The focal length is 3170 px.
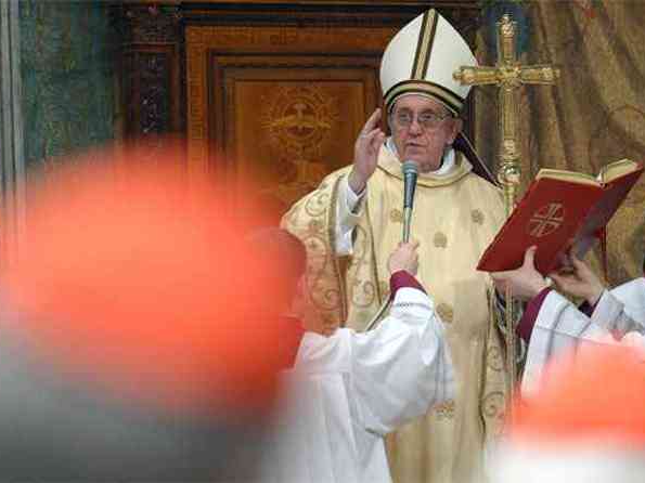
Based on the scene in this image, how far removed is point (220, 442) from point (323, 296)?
580 centimetres

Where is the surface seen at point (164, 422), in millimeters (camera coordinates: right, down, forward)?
(-243, 279, 4872)

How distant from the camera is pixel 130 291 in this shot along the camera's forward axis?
4.86 meters

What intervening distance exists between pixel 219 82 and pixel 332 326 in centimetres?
541

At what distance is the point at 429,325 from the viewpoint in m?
9.37

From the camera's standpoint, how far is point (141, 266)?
4907 mm

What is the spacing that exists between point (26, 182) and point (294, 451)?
4.44m

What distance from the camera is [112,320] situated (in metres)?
4.76

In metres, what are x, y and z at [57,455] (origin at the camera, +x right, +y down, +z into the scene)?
(-0.39, 0.32, 4.68)

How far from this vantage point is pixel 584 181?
380 inches

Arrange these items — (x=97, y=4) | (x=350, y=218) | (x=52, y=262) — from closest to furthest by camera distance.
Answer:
(x=52, y=262)
(x=350, y=218)
(x=97, y=4)

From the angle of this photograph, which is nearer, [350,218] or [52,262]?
[52,262]

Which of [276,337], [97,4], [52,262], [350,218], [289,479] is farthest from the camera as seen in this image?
[97,4]

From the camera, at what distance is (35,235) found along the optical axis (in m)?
5.92

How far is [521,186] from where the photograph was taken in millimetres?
16184

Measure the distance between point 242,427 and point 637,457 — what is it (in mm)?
723

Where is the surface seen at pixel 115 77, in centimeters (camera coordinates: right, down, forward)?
(-106, -84, 1618)

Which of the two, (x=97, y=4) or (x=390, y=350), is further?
(x=97, y=4)

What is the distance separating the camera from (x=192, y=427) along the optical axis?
5.02 meters

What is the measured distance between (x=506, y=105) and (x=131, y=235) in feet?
19.1

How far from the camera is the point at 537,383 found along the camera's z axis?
9967 mm

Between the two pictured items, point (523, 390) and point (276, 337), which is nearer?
point (276, 337)

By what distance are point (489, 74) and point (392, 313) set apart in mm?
1479
